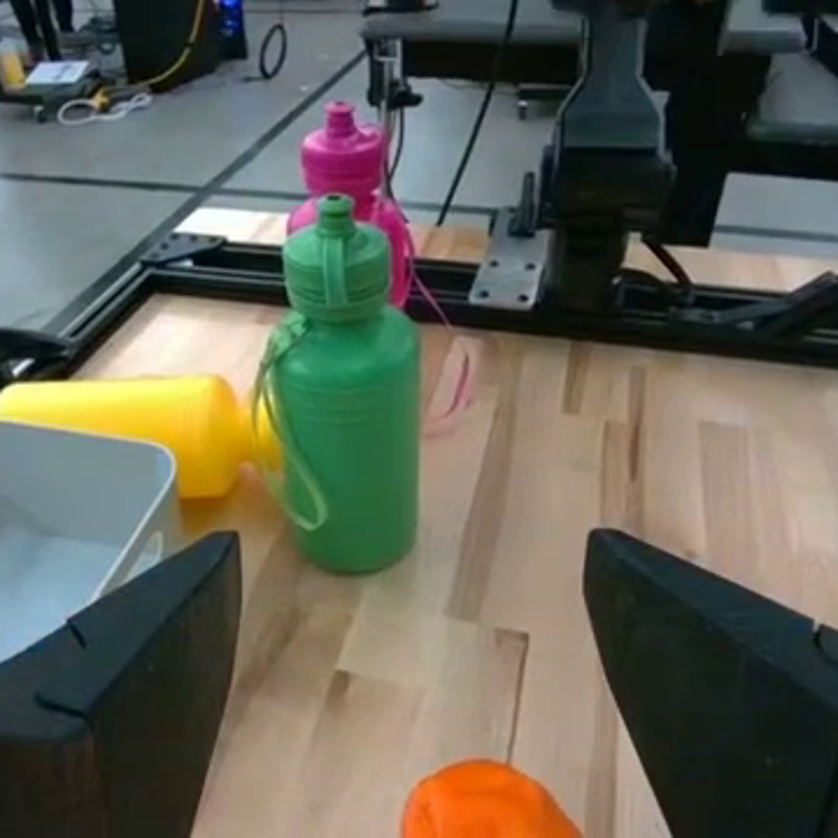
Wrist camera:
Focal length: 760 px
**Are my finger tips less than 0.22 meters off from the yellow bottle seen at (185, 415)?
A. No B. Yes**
A.

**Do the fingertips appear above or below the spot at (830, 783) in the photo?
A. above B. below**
A.

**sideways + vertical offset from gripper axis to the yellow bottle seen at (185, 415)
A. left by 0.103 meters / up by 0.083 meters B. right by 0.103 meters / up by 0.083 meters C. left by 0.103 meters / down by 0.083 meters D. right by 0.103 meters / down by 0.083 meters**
C.

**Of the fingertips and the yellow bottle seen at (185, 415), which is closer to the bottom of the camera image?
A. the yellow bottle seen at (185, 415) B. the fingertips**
B.

